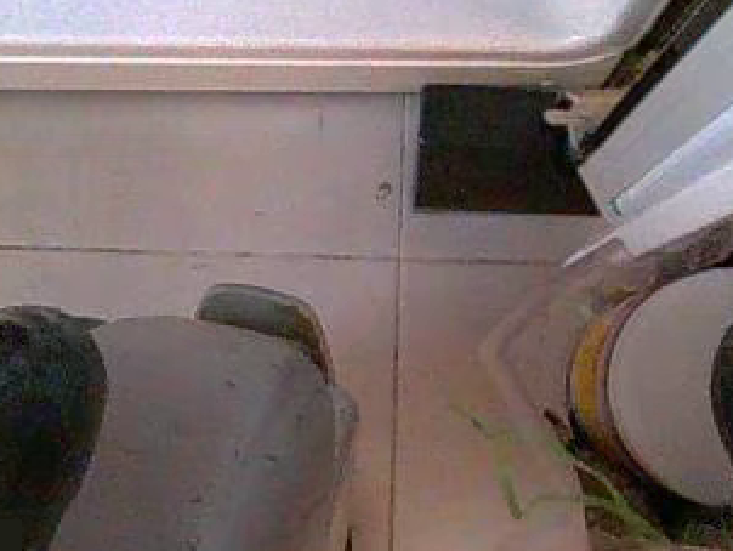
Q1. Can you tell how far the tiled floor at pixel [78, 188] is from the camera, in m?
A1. About 0.562 m.

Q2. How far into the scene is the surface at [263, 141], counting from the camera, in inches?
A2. Roughly 22.1 in.

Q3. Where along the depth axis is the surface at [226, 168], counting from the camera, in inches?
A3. Maybe 22.2 in.

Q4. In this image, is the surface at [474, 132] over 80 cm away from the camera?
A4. No

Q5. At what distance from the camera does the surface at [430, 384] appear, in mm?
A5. About 556 mm from the camera.

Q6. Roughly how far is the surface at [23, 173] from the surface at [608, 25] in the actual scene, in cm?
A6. Estimated: 33.1 cm.

